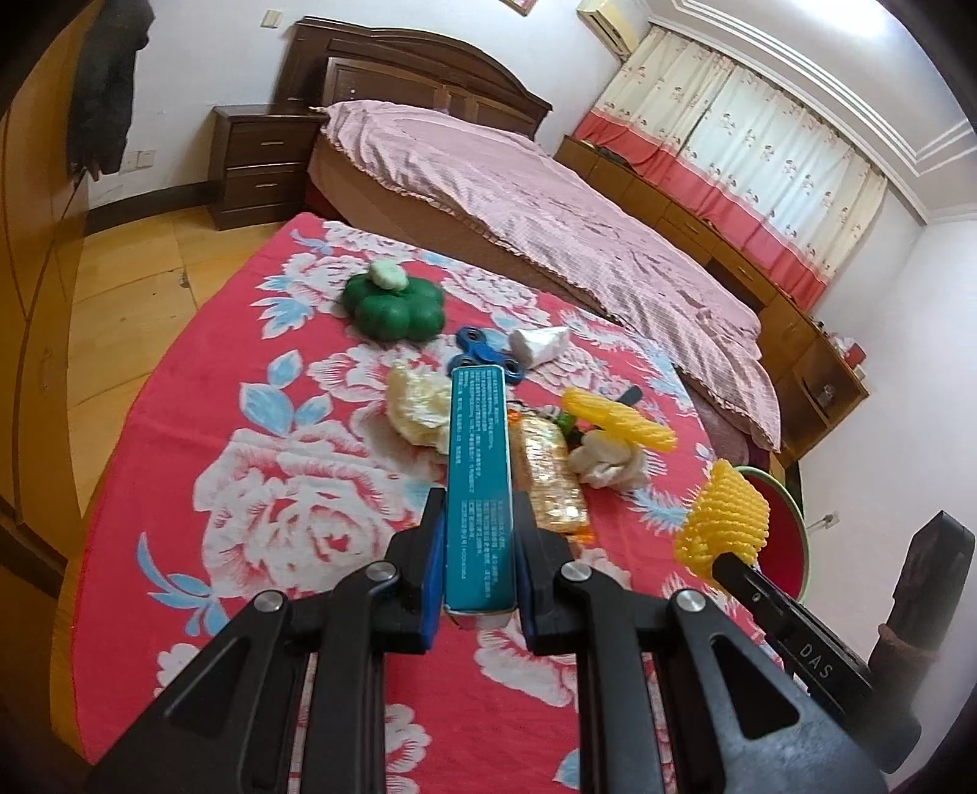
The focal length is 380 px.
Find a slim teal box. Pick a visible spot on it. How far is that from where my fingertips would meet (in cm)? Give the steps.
Where the fingertips would meet: at (483, 502), depth ≈ 13.1 cm
Slim teal box: at (478, 488), depth ≈ 10.3 cm
Ahead = object depth - fingertip depth = 10.3 - 13.1 = -2.8 cm
Right of the fingertips ≈ -0.1 cm
Down from the fingertips ≈ -1.1 cm
Distance = √(ahead² + right² + down²) = √((-2.8)² + (-0.1)² + (-1.1)²) = 3.0 cm
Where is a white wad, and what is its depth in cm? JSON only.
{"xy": [538, 343], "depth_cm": 34.4}
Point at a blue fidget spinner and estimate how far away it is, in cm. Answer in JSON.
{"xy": [486, 347], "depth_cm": 33.2}
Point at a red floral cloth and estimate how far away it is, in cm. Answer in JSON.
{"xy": [243, 427], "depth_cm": 19.7}
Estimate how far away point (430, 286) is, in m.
0.335
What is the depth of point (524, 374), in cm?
33.7
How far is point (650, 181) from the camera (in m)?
2.604
